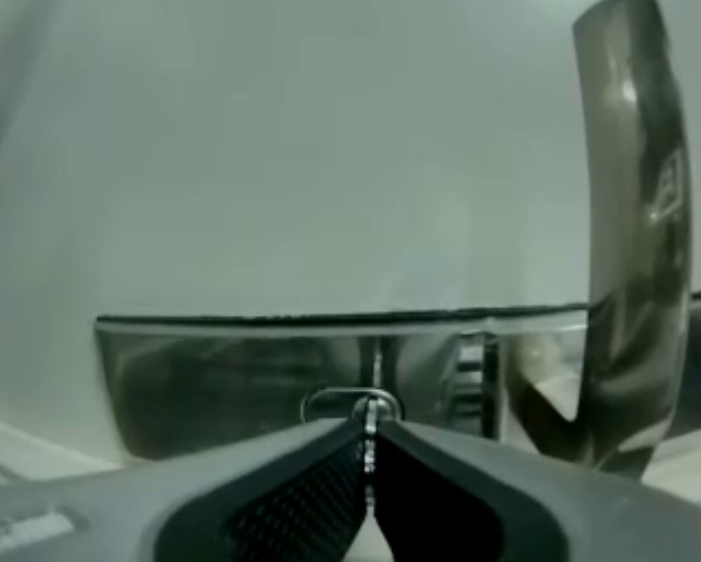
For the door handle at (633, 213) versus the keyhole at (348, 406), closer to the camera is the door handle.
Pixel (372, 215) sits 12.5 cm from the camera.
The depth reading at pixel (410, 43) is 11.4 cm.
